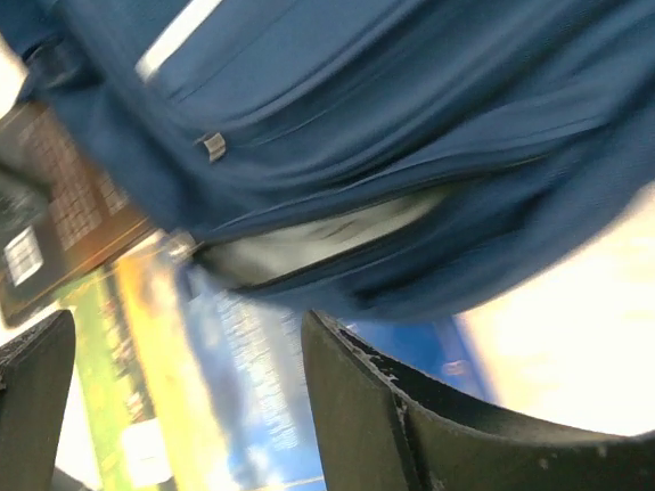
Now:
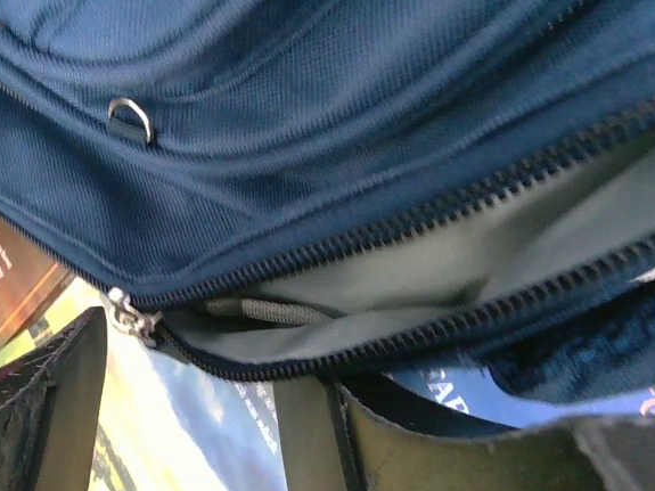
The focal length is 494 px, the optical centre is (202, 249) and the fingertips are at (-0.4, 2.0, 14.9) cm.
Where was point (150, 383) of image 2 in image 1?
[174, 315]
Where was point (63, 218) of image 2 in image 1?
[151, 190]
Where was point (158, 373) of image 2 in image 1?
[180, 309]
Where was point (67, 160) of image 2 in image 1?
[161, 162]
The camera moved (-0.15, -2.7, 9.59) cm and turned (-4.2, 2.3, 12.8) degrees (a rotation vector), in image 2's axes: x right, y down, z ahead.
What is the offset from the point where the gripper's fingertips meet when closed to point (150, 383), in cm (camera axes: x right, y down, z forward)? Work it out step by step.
In image 1: (174, 315)
Lens distortion: small
Without the rotation = (174, 315) rotated by (4.2, -2.3, -12.8) degrees = (166, 286)
Disparity in y = 286 - 383 = -97 px
Pixels from centre = 286 - 249 = 37 px
Depth = (focal length * move down - pixels from centre * move ahead) / disparity = (494 * (-2.7) - 37 * 9.59) / (-97) = (-1333.8 - 354.83) / (-97) = -1688.63 / (-97) = 17.4 cm
Right of the camera = (x - centre x) * depth / focal length = (150 - 202) * 17.4 / 494 = -1.8 cm
Down from the camera = (y - centre y) * depth / focal length = (383 - 249) * 17.4 / 494 = 4.7 cm
Offset = (right, down, depth) - fingertips = (-1.8, 4.7, 17.4) - (-0.4, 2.0, 14.9) = (-1.4, 2.7, 2.5) cm
Would the fingertips close on that exact spot? no
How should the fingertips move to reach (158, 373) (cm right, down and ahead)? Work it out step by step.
In image 1: (180, 309)
Lens distortion: small
Without the rotation = (180, 309) rotated by (4.2, -2.3, -12.8) degrees = (170, 278)
Disparity in y = 278 - 373 = -95 px
Pixels from centre = 278 - 249 = 29 px
Depth = (focal length * move down - pixels from centre * move ahead) / disparity = (494 * (-2.7) - 29 * 9.59) / (-95) = (-1333.8 - 278.11) / (-95) = -1611.91 / (-95) = 17.0 cm
Right of the camera = (x - centre x) * depth / focal length = (158 - 202) * 17.0 / 494 = -1.5 cm
Down from the camera = (y - centre y) * depth / focal length = (373 - 249) * 17.0 / 494 = 4.3 cm
Offset = (right, down, depth) - fingertips = (-1.5, 4.3, 17.0) - (-0.4, 2.0, 14.9) = (-1.1, 2.3, 2.1) cm
Would the fingertips close on that exact spot? no
